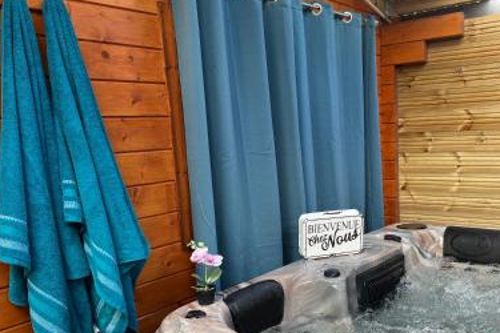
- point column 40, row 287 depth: 179 cm
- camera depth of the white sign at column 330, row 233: 245 cm
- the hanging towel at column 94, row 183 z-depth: 184 cm
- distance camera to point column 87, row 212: 183 cm
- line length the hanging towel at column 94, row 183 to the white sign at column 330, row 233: 90 cm
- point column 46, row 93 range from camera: 182 cm
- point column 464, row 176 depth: 313 cm
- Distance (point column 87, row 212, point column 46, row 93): 34 cm
